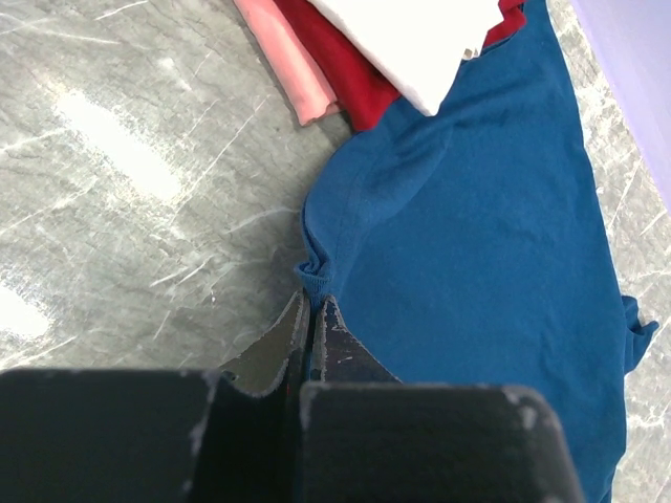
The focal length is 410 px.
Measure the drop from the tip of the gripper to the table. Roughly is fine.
roughly 5 inches
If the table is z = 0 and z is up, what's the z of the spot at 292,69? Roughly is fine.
roughly 1 inch
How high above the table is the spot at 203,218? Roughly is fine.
roughly 0 inches
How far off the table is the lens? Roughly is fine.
roughly 11 inches
